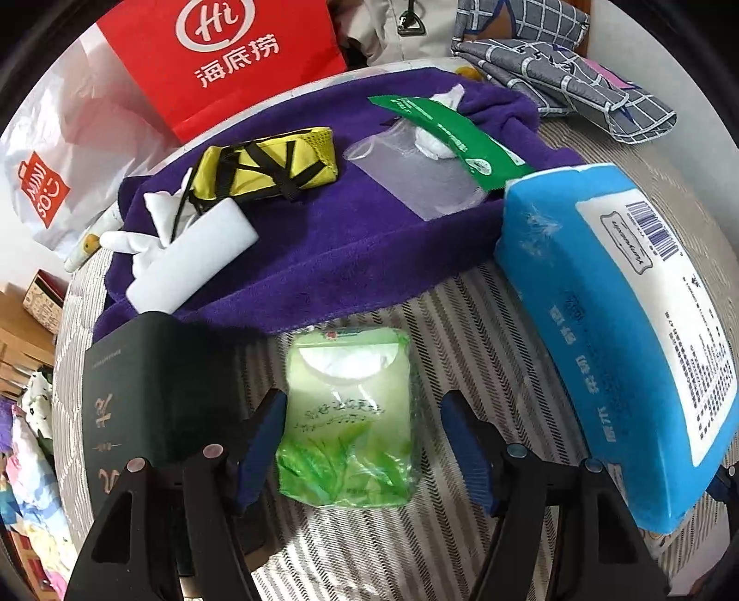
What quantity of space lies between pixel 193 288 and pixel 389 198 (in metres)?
0.126

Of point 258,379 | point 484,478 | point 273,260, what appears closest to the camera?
point 484,478

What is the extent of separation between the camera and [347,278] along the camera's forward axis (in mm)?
119

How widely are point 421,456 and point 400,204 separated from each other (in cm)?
13.9

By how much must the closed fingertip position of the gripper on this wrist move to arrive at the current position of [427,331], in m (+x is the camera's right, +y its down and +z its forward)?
(0.031, -0.030, 0.005)

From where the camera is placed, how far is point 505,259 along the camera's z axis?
0.127 m

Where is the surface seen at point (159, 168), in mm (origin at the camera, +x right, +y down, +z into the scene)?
(-218, -162, 209)

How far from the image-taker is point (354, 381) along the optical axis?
0.358ft

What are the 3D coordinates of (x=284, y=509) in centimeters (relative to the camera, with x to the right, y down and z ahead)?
(-3.9, 9.1, 11.2)

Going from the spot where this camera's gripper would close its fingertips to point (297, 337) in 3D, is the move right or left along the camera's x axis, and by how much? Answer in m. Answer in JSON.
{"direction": "left", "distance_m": 0.029}

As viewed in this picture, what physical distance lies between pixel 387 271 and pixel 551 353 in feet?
0.288

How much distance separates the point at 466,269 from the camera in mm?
142

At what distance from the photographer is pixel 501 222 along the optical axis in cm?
11.6

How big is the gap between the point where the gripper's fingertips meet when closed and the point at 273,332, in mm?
57

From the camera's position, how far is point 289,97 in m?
0.202

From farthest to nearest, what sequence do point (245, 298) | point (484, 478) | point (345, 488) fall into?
point (245, 298)
point (345, 488)
point (484, 478)

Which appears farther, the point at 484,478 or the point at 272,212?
the point at 272,212

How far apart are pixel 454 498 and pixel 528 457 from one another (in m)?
0.052

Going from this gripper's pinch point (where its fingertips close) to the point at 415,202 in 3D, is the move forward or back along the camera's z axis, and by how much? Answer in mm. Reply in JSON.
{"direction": "forward", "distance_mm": 27}

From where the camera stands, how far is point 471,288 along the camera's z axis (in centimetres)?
14.0

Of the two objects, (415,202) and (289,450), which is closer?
(289,450)

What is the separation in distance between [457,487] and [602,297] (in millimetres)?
97

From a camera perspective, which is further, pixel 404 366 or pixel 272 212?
pixel 272 212

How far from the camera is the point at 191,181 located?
0.154 m

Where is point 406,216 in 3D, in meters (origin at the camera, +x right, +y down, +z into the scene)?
(0.024, -0.061, 0.156)

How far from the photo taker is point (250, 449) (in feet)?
0.248

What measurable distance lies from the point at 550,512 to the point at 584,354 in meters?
0.078
